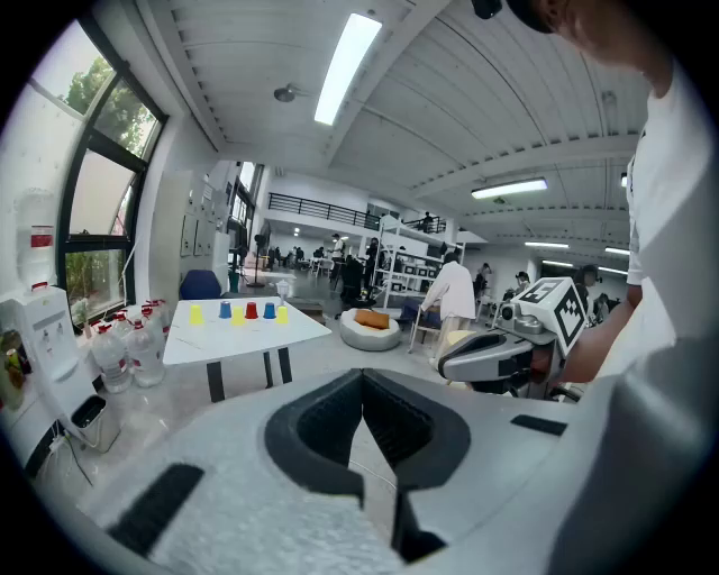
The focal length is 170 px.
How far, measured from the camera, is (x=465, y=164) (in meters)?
2.046

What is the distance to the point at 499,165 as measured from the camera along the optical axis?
1664 millimetres

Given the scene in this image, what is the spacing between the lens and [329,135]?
2.027 meters

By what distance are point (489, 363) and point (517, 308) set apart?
9.7cm

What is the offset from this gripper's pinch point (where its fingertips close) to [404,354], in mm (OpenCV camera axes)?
(655, 946, 2216)

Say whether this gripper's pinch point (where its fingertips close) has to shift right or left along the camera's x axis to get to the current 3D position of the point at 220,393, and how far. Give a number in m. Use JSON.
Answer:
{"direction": "left", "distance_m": 0.659}

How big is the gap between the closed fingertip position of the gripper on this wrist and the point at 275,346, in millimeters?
634

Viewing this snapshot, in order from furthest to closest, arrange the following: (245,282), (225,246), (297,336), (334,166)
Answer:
1. (245,282)
2. (334,166)
3. (225,246)
4. (297,336)

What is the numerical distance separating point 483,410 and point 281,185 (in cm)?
614.8

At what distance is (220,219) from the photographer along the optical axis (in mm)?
2067

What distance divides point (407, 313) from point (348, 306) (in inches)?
45.51

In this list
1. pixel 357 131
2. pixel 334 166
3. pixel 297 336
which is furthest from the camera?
pixel 334 166

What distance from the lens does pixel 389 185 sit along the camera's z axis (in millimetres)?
3210

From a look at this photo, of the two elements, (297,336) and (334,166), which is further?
(334,166)

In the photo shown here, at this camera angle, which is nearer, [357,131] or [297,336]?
[297,336]

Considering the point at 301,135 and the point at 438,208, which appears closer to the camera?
the point at 301,135

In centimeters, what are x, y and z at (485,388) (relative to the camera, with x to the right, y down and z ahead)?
(16.4, 13.3, 17.0)

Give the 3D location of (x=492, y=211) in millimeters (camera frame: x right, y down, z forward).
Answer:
(3282, -1832, 3355)

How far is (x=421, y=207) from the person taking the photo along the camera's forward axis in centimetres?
361.6

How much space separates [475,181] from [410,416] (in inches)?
143.31

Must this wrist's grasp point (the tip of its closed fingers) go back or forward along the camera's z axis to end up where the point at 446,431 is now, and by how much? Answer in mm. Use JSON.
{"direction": "back", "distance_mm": 64}

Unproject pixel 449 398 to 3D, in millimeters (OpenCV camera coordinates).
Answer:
(40, 49, 61)

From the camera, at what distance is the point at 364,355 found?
85.44 inches

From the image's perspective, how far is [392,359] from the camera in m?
2.137

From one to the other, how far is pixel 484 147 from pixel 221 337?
3.166 m

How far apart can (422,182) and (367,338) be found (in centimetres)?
313.0

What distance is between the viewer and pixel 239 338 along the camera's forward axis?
0.594 metres
